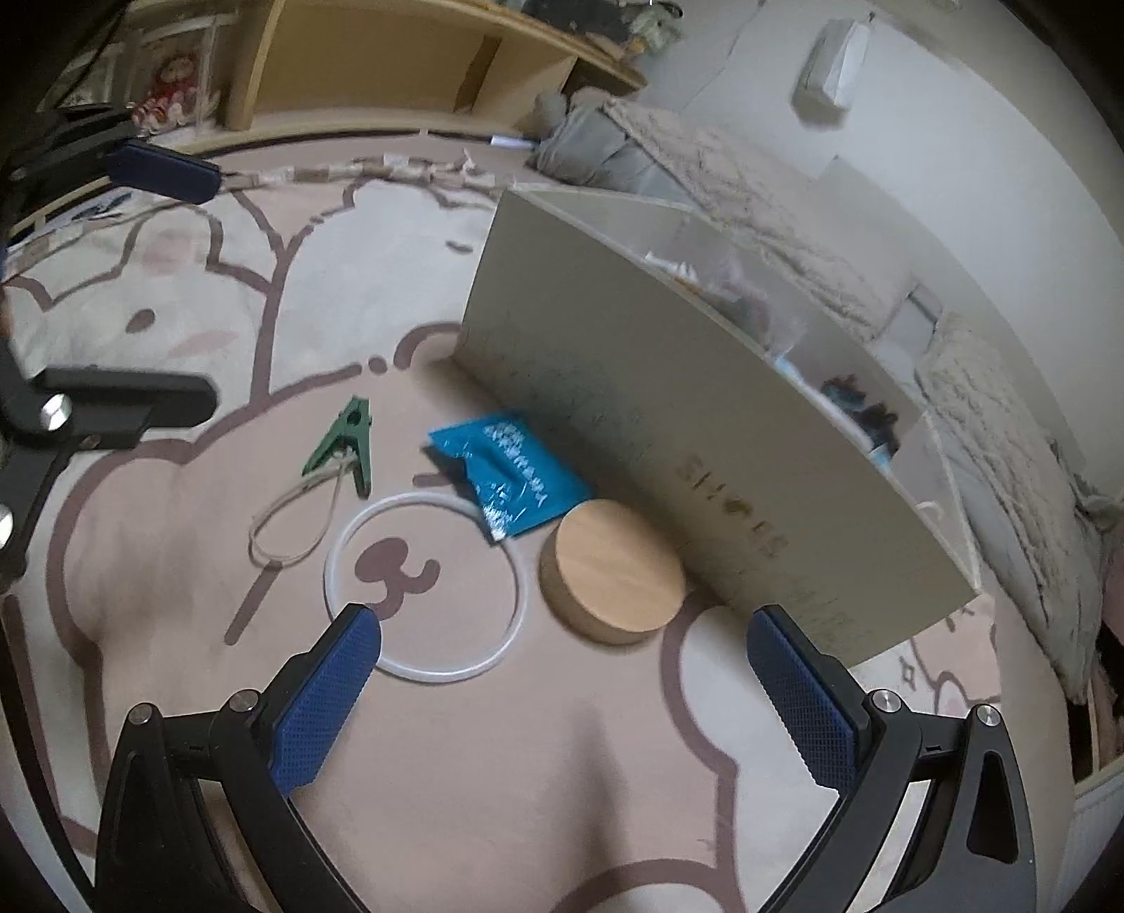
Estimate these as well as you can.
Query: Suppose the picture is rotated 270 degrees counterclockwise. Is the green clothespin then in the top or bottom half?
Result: top
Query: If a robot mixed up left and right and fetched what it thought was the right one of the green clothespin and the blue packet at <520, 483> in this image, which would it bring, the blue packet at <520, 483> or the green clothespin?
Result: the green clothespin
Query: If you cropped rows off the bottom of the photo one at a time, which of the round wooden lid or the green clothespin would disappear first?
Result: the round wooden lid
